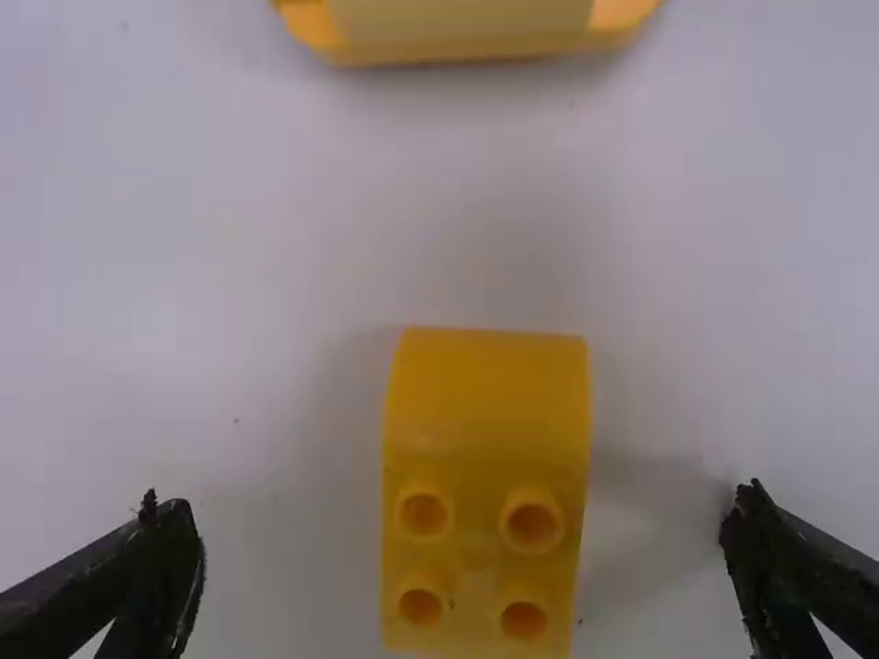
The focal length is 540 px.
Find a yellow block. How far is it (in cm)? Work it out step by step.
Location: (488, 479)
Endpoints: (382, 493), (585, 493)
Size in the image = 585 - 382 = 203 px
Physical size ≈ 3.0 cm
Distance = focal length * physical size / size in the image = 540 * 3.0 / 203 = 8.0 cm
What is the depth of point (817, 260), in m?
0.09
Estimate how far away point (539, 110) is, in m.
0.09
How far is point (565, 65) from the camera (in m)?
0.09
